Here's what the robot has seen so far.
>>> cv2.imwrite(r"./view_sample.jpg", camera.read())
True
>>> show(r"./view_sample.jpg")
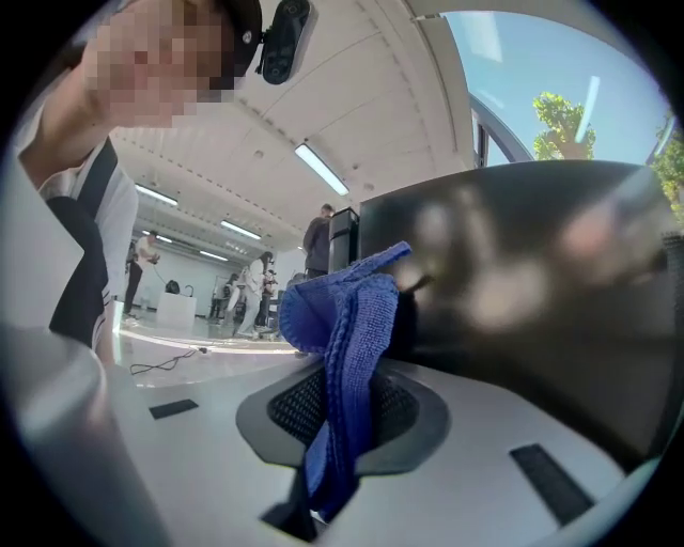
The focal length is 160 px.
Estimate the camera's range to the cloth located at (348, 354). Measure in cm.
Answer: 7 centimeters.
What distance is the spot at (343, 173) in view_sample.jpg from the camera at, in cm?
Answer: 274 centimeters.
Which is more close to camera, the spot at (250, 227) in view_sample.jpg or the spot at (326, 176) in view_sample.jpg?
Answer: The spot at (326, 176) in view_sample.jpg.
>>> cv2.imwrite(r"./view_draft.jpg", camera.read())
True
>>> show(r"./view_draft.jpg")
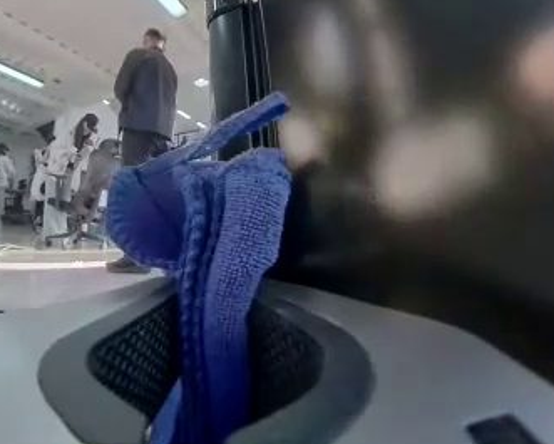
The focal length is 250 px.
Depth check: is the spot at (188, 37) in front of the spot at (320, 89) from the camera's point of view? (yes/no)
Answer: No.
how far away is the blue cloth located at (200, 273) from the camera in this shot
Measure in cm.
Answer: 8 centimeters.
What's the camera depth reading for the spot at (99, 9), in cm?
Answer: 184 centimeters.
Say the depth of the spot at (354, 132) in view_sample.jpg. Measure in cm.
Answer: 195 centimeters.
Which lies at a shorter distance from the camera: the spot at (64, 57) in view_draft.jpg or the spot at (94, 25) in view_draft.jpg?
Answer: The spot at (94, 25) in view_draft.jpg.
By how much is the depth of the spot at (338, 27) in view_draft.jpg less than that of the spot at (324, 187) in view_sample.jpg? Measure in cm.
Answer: 299 centimeters.
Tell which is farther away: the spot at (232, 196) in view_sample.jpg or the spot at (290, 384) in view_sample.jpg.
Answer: The spot at (232, 196) in view_sample.jpg.
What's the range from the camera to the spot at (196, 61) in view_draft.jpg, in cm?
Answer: 327 centimeters.
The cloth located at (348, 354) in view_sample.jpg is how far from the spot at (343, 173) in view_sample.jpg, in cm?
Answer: 328 centimeters.
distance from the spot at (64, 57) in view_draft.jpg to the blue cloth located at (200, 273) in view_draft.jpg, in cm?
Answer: 484 centimeters.
